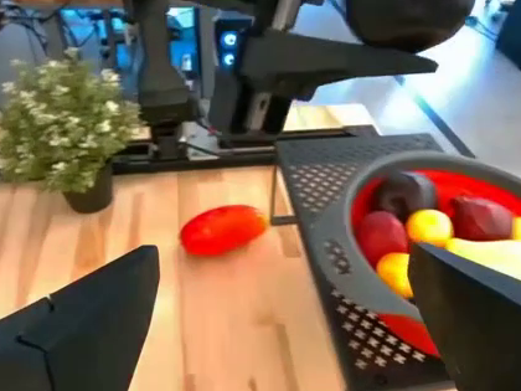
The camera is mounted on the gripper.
Prompt: Straight-line distance, gripper fingertips to the dark fruit at [403, 195] (mm)? Leave out the unit.
Response: 243

Prompt: Distance from the jaw tips to the plant at [67, 123] along the approach axis (mm)? Leave out the unit.
Response: 364

Prompt: Looking at the image, does the plant at [67, 123] sit to the right of the end effector?
Response: no

